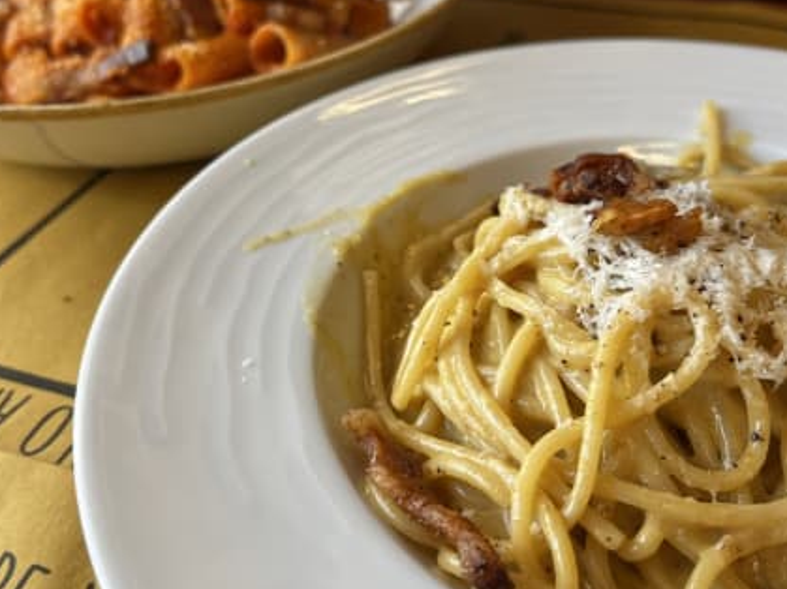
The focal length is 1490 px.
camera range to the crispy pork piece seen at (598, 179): 0.41 m.
